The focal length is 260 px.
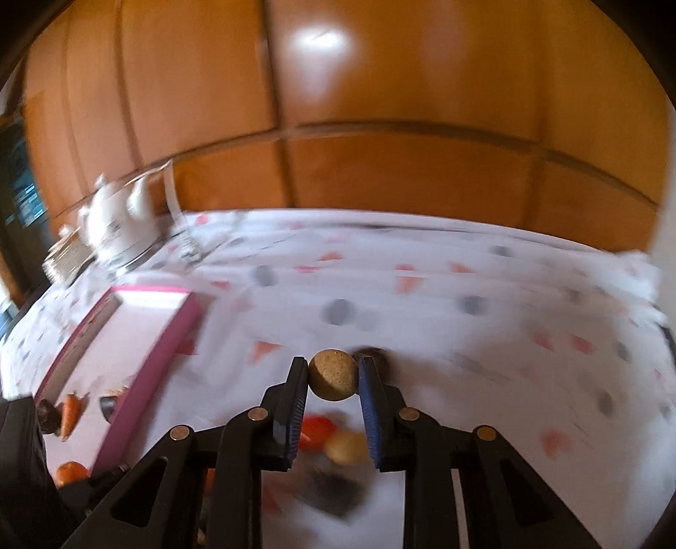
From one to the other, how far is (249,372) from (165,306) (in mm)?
157

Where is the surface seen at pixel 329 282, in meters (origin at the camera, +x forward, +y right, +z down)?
(0.274, -0.003, -0.013)

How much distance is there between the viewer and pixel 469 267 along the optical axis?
0.28 m

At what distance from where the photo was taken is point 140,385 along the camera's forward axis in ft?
0.56

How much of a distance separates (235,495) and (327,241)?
32.8 centimetres

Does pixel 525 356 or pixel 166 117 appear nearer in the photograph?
pixel 525 356

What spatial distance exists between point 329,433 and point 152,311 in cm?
26.7

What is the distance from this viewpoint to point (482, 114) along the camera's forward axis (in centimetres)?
23.6

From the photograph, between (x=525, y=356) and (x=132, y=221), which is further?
(x=132, y=221)

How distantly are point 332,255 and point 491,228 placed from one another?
0.770ft

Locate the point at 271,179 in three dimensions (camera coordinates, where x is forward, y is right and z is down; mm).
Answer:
(387, -100, -188)

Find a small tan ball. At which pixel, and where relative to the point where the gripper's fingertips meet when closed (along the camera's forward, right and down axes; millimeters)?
(332, 380), offset (-19, -1, 1)

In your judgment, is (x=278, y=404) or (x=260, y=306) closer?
(x=278, y=404)

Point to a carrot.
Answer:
(70, 412)

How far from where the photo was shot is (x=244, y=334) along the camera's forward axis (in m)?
0.24

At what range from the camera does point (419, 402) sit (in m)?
0.18

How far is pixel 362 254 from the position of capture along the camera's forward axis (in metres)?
0.32

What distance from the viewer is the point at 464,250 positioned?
307 mm

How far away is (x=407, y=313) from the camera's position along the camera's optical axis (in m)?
0.25
